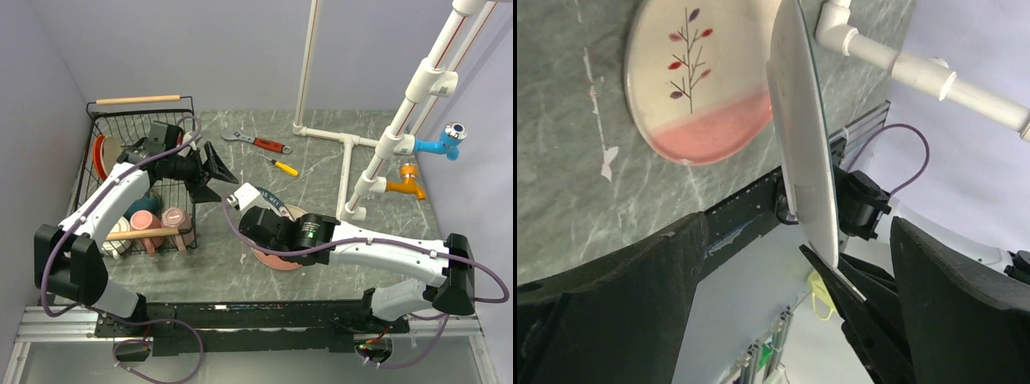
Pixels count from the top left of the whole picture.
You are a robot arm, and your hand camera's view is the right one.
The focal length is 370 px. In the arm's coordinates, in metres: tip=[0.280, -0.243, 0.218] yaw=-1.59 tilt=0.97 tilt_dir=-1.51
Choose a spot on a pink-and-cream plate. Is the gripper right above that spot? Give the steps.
Pink-and-cream plate: at (699, 66)
Where the gripper would land: (533, 68)
Error right in the picture ≈ 0.117 m
Error up in the picture ≈ -0.051 m
Picture right, in the arm's axes = (cos(yaw), sin(yaw)) = (cos(-1.59), sin(-1.59)) = (-0.019, -1.000)
Picture up, in the arm's axes = (-sin(yaw), cos(yaw)) = (1.000, -0.019)
Move = error right × picture right + error up × picture up = 0.117 × (-0.019, -1.000) + (-0.051) × (1.000, -0.019) = (-0.053, -0.116) m
Goal = tip + move = (0.280, -0.243) + (-0.053, -0.116) = (0.227, -0.359) m
Length of the move = √((-0.053)² + (-0.116)²) = 0.128 m
Lined up (within 0.02 m)? 0.128 ≥ 0.02, so no
